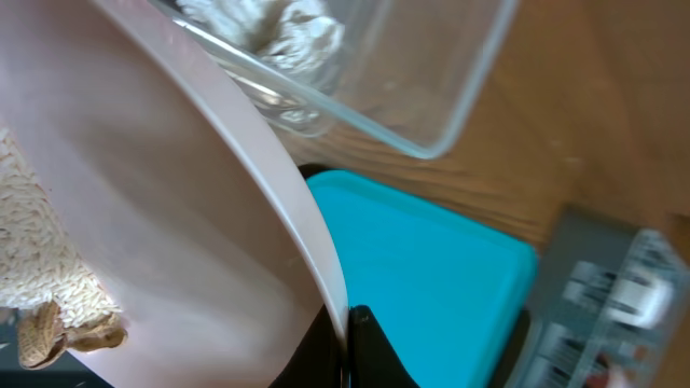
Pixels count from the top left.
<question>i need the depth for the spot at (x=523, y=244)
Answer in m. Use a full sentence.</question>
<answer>The z-distance from the camera to the spot at (x=523, y=244) is 0.445 m.</answer>
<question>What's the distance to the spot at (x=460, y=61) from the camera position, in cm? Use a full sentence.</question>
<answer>The spot at (x=460, y=61) appears at a camera distance of 31.2 cm.</answer>
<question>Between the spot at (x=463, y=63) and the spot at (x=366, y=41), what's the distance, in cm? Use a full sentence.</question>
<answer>As the crow flies, the spot at (x=463, y=63) to the spot at (x=366, y=41) is 11.0 cm.</answer>
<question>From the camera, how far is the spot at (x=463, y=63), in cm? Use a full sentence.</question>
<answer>In this image, the depth of the spot at (x=463, y=63) is roughly 31.3 cm.</answer>
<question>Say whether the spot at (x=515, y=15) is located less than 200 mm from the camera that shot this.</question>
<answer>No</answer>
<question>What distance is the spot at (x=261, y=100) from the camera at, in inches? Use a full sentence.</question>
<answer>The camera is separated from the spot at (x=261, y=100) by 8.5 in.</answer>
